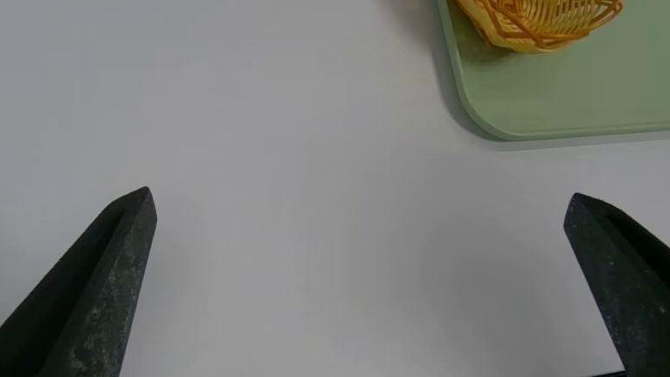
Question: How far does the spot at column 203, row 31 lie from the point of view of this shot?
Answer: 12.9 inches.

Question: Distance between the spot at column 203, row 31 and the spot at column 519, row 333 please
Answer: 9.9 inches.

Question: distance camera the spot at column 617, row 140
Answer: 14.4 inches.

